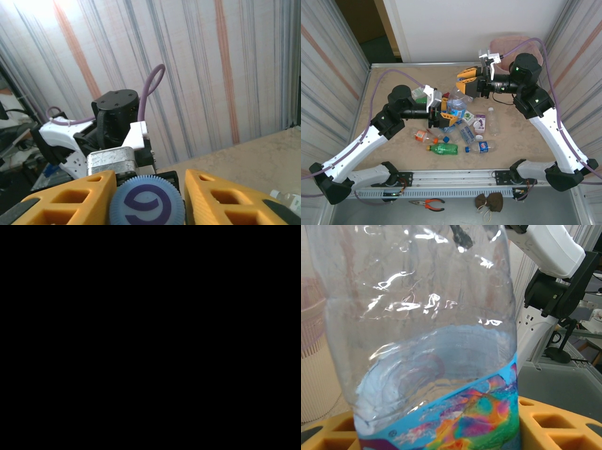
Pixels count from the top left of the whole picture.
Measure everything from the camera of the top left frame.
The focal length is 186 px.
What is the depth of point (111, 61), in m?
0.685
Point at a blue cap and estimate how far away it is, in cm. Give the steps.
Location: (146, 202)
Endpoints: (112, 199), (182, 199)
Size in pixels = 182 - 112 = 70 px
Actual size ≈ 3.1 cm
Depth = focal length × actual size / size in pixels = 186 × 3.1 / 70 = 8.2 cm
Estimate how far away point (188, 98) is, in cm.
77.1
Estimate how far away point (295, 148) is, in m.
0.696
